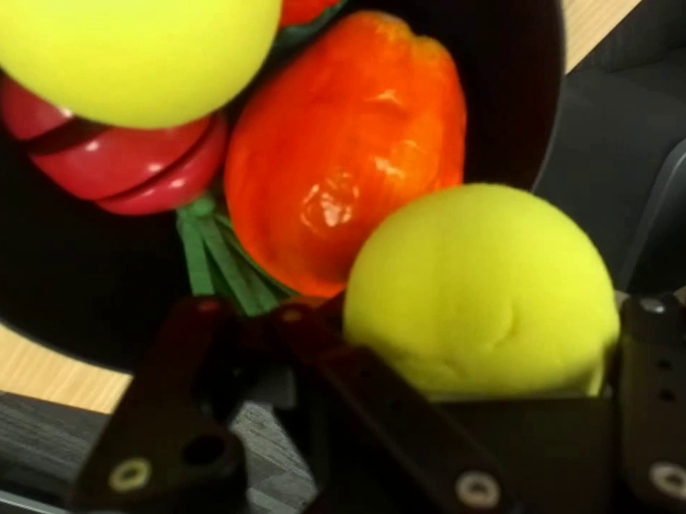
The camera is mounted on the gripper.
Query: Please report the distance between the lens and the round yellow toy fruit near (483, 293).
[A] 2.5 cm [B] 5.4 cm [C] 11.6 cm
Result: [C] 11.6 cm
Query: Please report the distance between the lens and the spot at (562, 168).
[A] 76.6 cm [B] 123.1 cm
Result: [B] 123.1 cm
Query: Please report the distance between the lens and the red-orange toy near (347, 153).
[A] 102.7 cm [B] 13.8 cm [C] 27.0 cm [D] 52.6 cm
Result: [B] 13.8 cm
